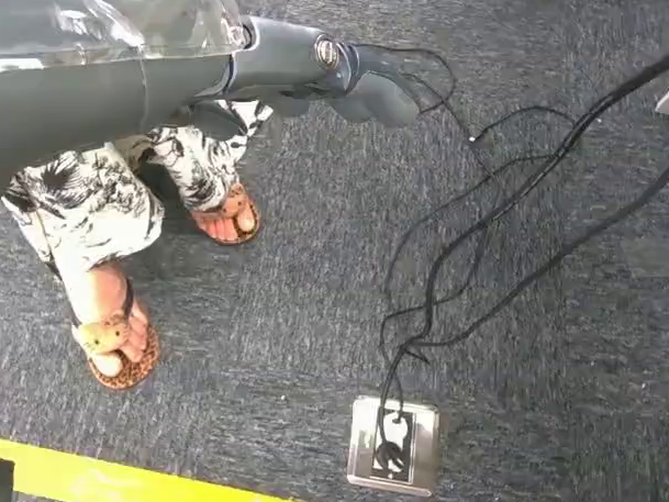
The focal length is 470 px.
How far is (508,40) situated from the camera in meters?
0.876

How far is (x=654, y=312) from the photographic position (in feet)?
2.338

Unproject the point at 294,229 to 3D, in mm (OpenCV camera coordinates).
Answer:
(-65, -35, 756)

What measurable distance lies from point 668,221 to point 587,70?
11.76 inches

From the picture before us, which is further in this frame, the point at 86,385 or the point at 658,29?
the point at 658,29

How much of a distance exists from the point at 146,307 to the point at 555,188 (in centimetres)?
67.8

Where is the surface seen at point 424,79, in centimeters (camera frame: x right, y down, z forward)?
(15.8, -30.4, 84.7)

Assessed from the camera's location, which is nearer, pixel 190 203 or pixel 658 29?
pixel 190 203

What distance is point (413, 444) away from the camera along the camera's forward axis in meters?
0.641

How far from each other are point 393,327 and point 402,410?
4.62 inches

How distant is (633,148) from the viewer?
0.804m

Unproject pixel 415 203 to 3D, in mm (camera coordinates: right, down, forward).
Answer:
(129, -76, 769)

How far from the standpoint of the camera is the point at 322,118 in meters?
0.822

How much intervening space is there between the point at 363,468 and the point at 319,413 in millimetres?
93

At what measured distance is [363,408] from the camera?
662mm

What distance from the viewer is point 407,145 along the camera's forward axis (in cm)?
80.4

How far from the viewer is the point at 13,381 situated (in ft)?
2.224

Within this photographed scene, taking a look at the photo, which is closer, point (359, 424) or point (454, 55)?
point (359, 424)

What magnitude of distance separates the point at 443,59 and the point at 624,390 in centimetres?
60.9

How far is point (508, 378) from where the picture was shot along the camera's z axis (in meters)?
0.678

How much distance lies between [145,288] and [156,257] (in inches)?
2.07
